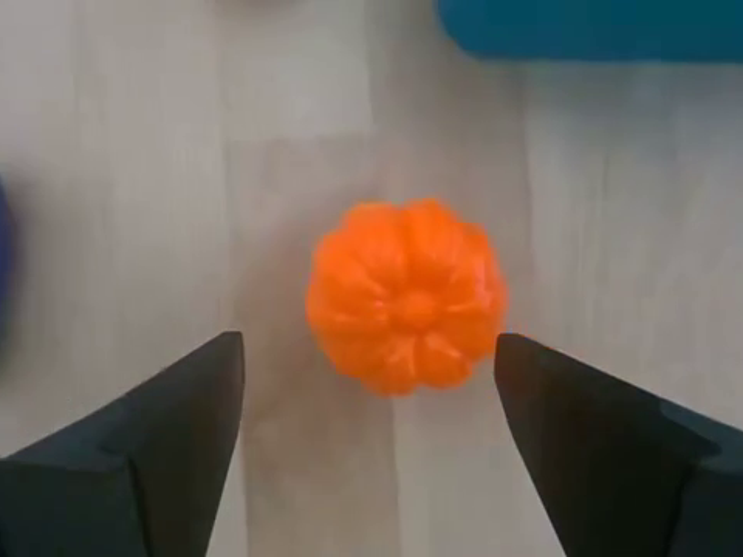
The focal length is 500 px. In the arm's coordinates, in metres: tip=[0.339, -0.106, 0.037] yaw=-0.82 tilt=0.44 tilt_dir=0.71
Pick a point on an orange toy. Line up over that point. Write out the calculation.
Orange toy: at (409, 288)
Where the gripper would land: (355, 356)
Error right in the picture: about 0.013 m
Error up in the picture: about 0.017 m
Picture right, in the arm's axes = (cos(yaw), sin(yaw)) = (cos(-0.82), sin(-0.82)) = (0.682, -0.731)
Picture up, in the arm's axes = (-sin(yaw), cos(yaw)) = (0.731, 0.682)
Move = error right * picture right + error up * picture up = 0.013 * (0.682, -0.731) + 0.017 * (0.731, 0.682) = (0.021, 0.002) m
Goal = tip + move = (0.339, -0.106) + (0.021, 0.002) = (0.360, -0.104) m
Length of the move = sqrt(0.021^2 + 0.002^2) = 0.021 m
Already lined up (within 0.02 m)? 0.021 >= 0.02, so no
